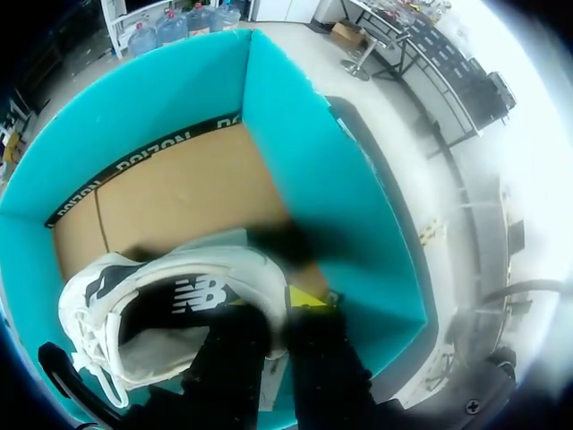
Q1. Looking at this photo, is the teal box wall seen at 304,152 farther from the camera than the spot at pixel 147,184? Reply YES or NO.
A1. NO.

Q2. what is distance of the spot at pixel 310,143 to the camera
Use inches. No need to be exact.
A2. 5

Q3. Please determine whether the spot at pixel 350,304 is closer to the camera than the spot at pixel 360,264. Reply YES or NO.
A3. NO.

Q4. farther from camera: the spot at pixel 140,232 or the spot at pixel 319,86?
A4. spot at pixel 319,86

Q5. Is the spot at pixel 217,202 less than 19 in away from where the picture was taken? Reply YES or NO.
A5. YES.

